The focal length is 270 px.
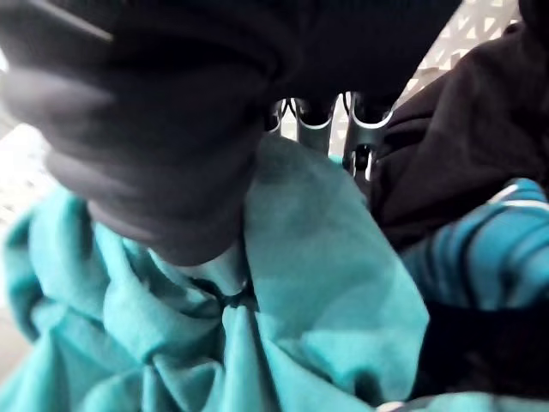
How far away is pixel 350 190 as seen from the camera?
10.5 centimetres

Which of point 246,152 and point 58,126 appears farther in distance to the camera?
point 246,152

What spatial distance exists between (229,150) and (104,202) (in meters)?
0.035

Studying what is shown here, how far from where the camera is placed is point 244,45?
0.049 metres

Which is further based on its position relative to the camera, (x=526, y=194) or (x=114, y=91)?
(x=526, y=194)

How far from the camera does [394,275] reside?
3.82 inches

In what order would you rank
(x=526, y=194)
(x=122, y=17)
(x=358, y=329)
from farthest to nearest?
(x=526, y=194) → (x=358, y=329) → (x=122, y=17)

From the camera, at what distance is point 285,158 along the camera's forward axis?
0.099 m

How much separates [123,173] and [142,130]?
14mm

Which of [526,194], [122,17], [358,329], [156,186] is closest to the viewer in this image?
[122,17]

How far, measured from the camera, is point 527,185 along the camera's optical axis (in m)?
0.120

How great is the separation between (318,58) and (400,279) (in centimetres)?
7.7

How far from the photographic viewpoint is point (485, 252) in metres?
0.108

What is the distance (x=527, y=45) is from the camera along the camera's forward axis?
0.125 metres

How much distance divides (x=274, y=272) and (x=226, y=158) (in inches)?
1.65

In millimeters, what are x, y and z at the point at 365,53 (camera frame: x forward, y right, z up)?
(63, 24, 38)

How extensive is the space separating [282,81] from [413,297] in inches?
3.33

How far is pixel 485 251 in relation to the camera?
0.355ft

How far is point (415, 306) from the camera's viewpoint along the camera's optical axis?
9.7 cm

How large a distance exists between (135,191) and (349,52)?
0.195 feet

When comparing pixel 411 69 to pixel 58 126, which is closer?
pixel 58 126

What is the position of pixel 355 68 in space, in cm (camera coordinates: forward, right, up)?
(6.9, 2.4, 3.8)

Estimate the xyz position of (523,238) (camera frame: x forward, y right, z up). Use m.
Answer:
(0.101, 0.098, -0.007)
